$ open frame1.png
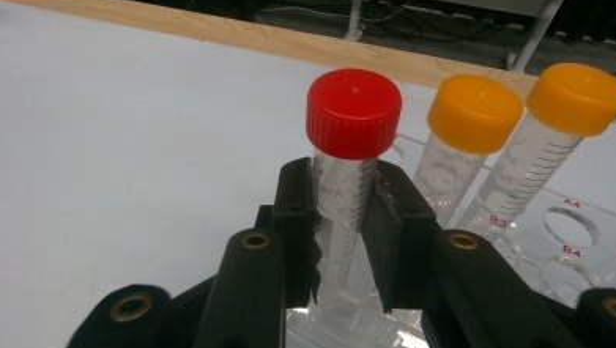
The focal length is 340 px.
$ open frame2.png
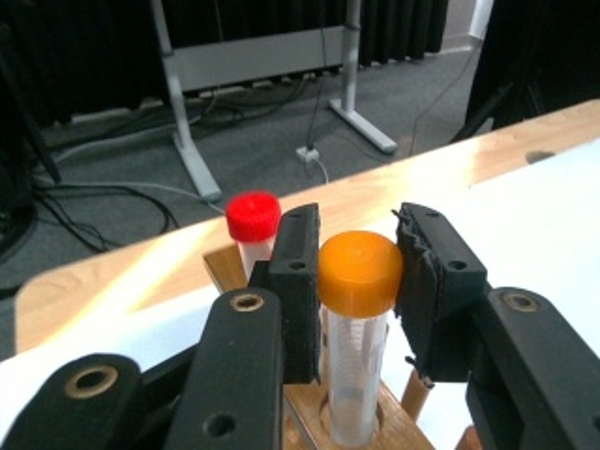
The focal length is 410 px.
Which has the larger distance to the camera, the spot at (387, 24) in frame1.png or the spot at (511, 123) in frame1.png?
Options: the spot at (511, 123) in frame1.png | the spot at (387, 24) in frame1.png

the spot at (387, 24) in frame1.png

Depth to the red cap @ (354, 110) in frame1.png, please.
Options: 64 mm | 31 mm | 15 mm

64 mm

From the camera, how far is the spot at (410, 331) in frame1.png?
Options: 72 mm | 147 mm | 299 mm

147 mm

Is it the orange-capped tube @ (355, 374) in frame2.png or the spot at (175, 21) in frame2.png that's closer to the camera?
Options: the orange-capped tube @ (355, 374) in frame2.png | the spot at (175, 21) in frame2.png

the orange-capped tube @ (355, 374) in frame2.png

